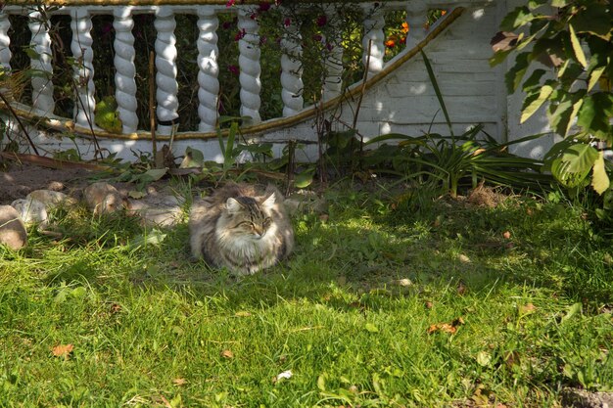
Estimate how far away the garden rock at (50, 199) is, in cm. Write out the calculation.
Endpoints: (28, 194), (73, 203)
True span ≈ 31.8 cm
Span in pixels = sqrt((73 - 28)^2 + (203 - 194)^2) = 46 px
Focal length ≈ 800 px
Depth = focal length * true span / span in pixels = 800 * 31.8 / 46 = 553.0 cm
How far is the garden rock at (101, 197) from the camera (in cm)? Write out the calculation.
Endpoints: (83, 197), (123, 198)
True span ≈ 27.4 cm
Span in pixels = sqrt((123 - 83)^2 + (198 - 197)^2) = 40 px
Depth = focal length * true span / span in pixels = 800 * 27.4 / 40 = 548.0 cm
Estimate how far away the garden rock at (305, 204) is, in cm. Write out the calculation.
Endpoints: (283, 203), (325, 201)
True span ≈ 30.3 cm
Span in pixels = sqrt((325 - 283)^2 + (203 - 201)^2) = 42 px
Depth = focal length * true span / span in pixels = 800 * 30.3 / 42 = 577.1 cm
